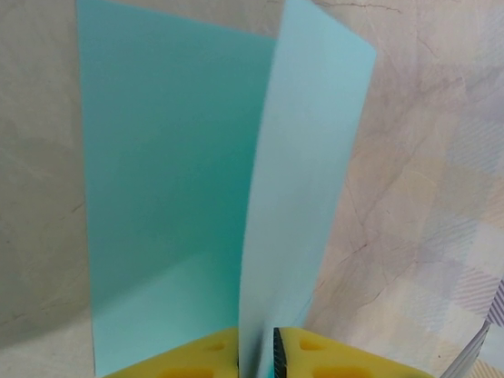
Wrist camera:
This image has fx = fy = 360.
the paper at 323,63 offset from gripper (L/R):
Right by 21mm
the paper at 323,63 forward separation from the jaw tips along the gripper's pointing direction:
63mm
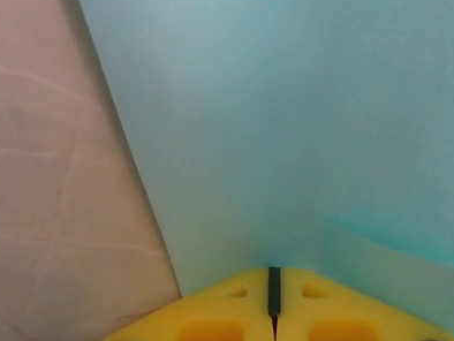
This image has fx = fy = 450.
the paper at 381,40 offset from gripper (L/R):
Right by 16mm
